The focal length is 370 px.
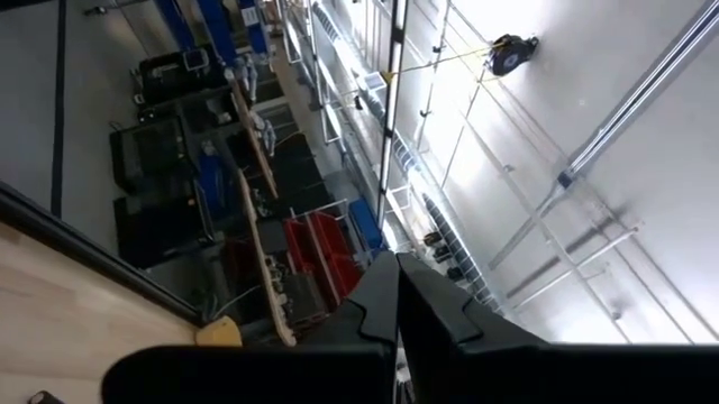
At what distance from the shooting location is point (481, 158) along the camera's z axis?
11.893 ft

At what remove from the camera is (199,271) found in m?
3.563

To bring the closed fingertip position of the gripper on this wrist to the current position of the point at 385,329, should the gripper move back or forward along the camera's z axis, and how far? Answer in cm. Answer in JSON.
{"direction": "back", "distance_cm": 4.7}

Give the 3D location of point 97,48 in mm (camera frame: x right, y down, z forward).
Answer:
(-2219, -1314, 3017)

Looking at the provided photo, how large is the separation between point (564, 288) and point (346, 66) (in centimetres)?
397.1

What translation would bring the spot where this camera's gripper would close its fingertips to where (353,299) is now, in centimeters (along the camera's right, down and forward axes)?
(-1.2, 0.0, -3.5)

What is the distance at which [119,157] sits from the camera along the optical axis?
2.613 meters

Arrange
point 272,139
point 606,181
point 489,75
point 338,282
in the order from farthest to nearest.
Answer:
point 272,139
point 338,282
point 489,75
point 606,181

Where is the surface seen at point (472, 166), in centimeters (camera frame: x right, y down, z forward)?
(115.7, -40.4, 380.3)

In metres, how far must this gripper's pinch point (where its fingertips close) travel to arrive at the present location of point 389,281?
0.026

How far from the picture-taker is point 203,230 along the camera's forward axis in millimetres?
2370

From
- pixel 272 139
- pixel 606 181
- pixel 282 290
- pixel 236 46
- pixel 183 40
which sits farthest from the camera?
pixel 236 46

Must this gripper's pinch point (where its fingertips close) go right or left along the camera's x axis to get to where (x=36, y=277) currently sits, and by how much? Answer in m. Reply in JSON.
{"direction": "left", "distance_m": 0.323}

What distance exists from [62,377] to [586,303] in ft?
10.903

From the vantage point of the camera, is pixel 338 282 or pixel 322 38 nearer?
pixel 338 282

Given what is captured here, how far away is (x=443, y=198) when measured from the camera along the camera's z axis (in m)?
4.149

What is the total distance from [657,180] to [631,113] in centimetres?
42.4

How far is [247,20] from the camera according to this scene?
497.4 centimetres

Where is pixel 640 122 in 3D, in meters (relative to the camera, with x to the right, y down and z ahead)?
(1.644, -0.486, 2.119)

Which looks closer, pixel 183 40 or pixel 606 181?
pixel 606 181

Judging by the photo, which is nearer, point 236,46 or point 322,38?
point 236,46

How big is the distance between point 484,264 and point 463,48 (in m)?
2.184

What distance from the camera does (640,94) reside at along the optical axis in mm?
2007

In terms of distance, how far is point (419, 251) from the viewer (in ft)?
14.783

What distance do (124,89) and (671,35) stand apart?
13.270ft

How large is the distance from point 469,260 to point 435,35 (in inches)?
93.86

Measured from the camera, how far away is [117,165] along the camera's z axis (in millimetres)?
2578
